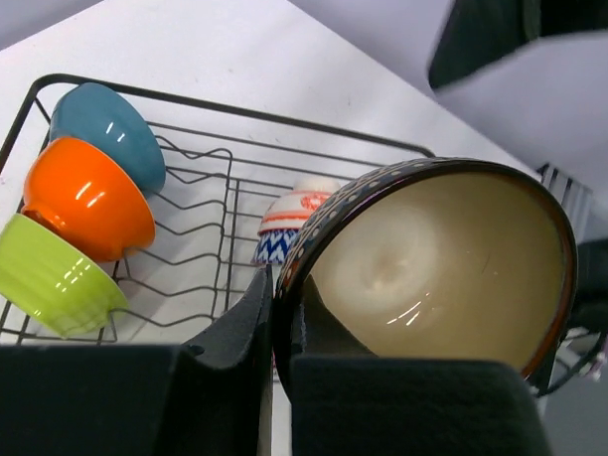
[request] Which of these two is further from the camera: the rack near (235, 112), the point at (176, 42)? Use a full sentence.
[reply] In terms of distance to the camera, between the rack near (235, 112) and the point at (176, 42) the larger belongs to the point at (176, 42).
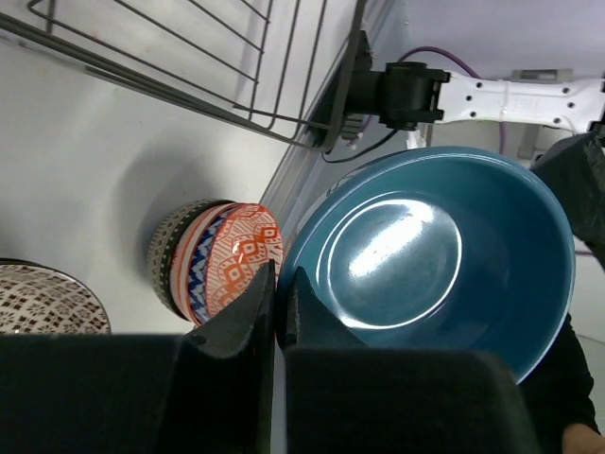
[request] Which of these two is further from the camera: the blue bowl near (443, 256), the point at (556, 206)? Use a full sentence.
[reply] In terms of distance to the camera, between the blue bowl near (443, 256) and the point at (556, 206) the larger belongs to the blue bowl near (443, 256).
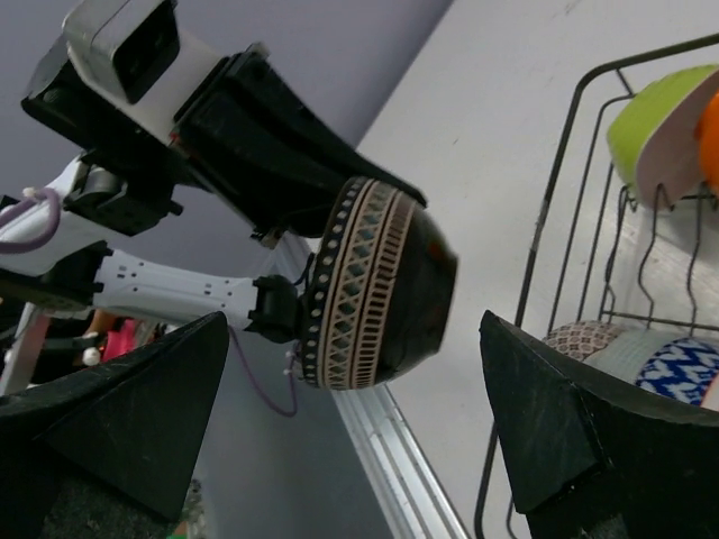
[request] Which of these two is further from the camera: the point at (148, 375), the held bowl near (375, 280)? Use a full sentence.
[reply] In terms of distance to the camera, between the point at (148, 375) and the held bowl near (375, 280) the larger belongs to the held bowl near (375, 280).
